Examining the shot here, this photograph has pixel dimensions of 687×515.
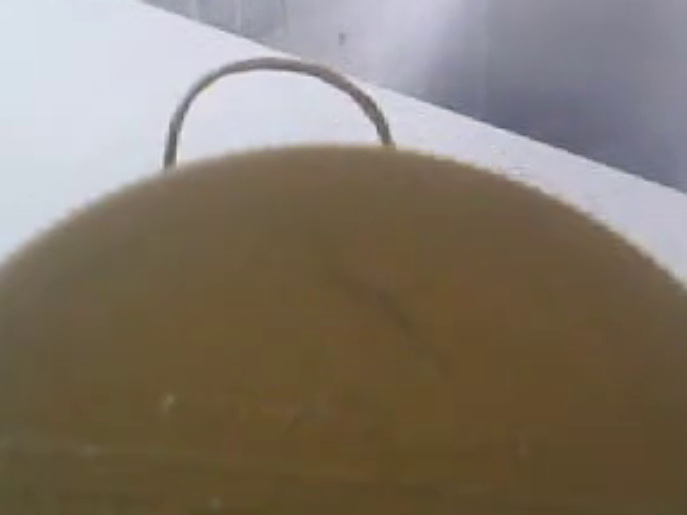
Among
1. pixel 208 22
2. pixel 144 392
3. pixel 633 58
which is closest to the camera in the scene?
pixel 144 392

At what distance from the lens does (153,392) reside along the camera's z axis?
0.255 ft

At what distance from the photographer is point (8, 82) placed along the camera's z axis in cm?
76.3

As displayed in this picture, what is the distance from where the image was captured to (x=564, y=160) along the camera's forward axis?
0.711 m

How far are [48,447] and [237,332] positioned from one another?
1.4 centimetres

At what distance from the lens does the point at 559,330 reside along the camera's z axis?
0.082 m

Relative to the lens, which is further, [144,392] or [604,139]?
[604,139]

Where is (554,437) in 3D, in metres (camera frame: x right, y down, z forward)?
(0.014, 0.012, 0.078)

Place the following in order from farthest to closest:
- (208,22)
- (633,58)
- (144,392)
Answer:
1. (208,22)
2. (633,58)
3. (144,392)

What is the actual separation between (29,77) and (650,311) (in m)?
0.727

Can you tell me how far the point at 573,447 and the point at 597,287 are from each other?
0.041 feet

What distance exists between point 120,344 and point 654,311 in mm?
38

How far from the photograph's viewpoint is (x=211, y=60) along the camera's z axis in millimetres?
770

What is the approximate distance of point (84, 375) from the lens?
0.258ft

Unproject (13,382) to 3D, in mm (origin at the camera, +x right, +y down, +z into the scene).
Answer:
(-22, 8, 79)

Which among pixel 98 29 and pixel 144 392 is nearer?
pixel 144 392

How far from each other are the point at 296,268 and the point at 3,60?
738 millimetres

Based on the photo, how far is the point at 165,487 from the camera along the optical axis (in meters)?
0.075

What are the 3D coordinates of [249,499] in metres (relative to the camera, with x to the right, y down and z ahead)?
(-0.006, 0.015, 0.075)

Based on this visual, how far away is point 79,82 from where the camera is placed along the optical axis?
0.762m

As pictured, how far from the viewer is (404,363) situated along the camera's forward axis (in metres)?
0.079

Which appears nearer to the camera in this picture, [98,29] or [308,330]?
[308,330]
